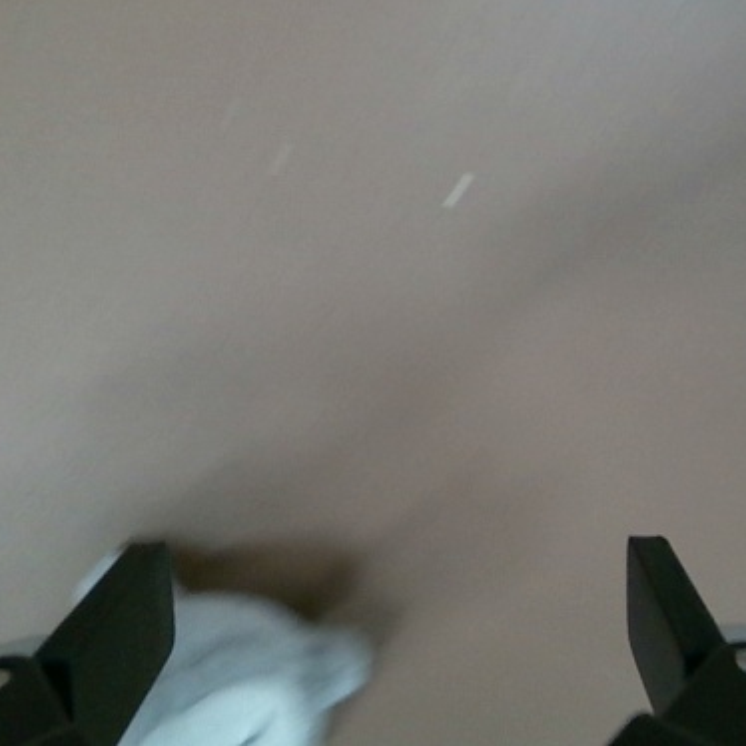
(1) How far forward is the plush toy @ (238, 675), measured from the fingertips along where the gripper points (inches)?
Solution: approx. 4.5 in
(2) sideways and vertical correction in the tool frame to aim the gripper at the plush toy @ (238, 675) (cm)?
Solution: left 6.9 cm / down 10.8 cm
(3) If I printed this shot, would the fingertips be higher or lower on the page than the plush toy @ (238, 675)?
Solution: higher
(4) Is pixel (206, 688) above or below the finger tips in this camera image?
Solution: below
